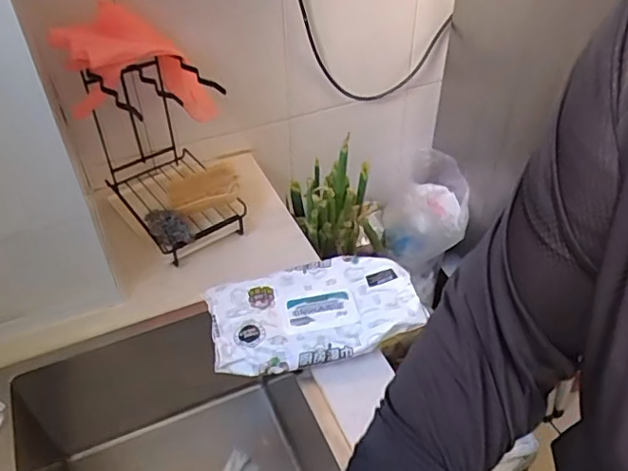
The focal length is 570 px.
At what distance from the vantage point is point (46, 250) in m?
0.749

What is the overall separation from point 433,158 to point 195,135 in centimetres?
49.9

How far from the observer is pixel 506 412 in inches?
14.70

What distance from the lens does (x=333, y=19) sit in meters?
0.957

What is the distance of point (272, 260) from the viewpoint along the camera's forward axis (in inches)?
34.46

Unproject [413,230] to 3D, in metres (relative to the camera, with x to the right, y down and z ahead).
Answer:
(0.198, -0.010, 1.129)

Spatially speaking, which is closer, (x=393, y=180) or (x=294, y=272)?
(x=294, y=272)

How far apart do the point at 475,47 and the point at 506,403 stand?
29.86 inches

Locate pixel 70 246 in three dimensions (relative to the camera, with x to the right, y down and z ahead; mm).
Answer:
(-329, 15, 769)

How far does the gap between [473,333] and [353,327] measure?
1.095ft

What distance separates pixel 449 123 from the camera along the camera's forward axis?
42.56 inches

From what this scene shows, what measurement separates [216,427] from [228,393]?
55 millimetres

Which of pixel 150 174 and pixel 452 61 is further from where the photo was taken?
pixel 452 61

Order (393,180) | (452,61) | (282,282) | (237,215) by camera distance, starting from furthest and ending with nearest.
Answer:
(393,180) > (452,61) > (237,215) > (282,282)

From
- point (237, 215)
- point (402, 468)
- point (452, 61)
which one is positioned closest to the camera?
point (402, 468)

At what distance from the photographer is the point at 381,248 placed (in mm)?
1165

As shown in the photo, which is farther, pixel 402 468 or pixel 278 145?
pixel 278 145

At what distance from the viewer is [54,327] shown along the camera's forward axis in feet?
2.356

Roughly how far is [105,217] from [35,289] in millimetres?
189

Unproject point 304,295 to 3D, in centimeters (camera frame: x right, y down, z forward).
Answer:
(-1.2, 7.8, 73.4)

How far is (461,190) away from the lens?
43.07 inches

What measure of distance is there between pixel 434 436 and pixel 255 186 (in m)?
0.653

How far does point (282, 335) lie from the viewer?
68.7 cm
